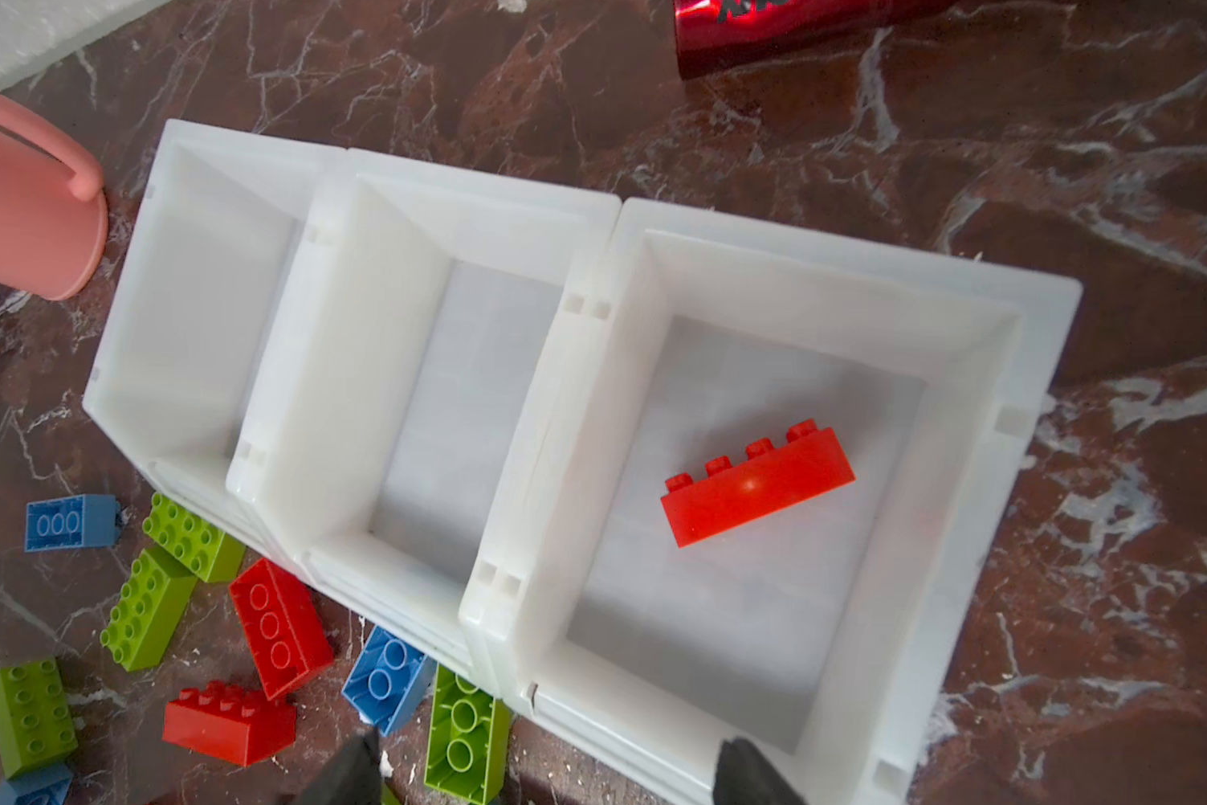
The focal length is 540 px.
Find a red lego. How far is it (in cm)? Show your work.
Pixel: (756, 483)
Opposite edges: (666, 517), (841, 447)
Apparent size = √((841 - 666)² + (517 - 447)²) = 188 px
True size ≈ 6.4 cm
Distance = focal length × true size / apparent size = 540 × 6.4 / 188 = 18.4 cm
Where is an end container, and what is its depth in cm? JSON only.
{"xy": [833, 251], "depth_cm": 15.1}
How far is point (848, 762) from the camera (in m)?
0.15
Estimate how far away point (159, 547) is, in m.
0.34
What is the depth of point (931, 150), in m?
0.21
